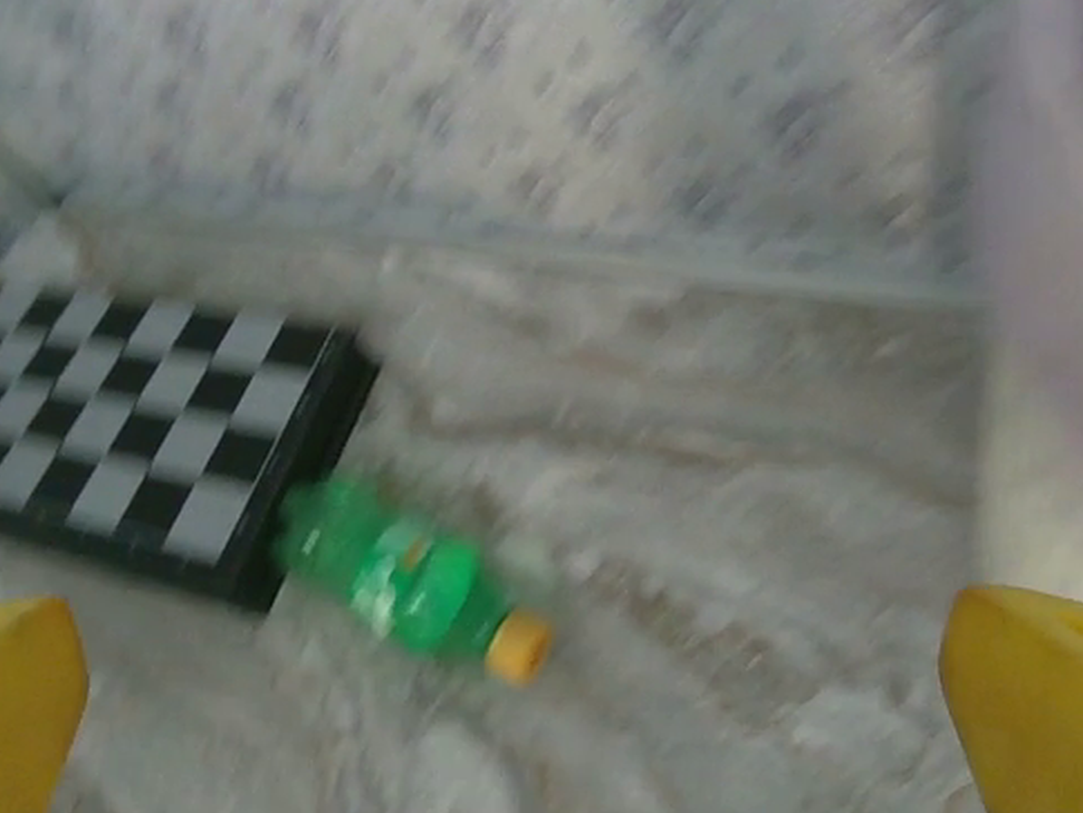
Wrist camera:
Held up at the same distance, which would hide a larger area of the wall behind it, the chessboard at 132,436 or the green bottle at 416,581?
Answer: the chessboard
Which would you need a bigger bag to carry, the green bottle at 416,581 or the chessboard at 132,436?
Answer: the chessboard
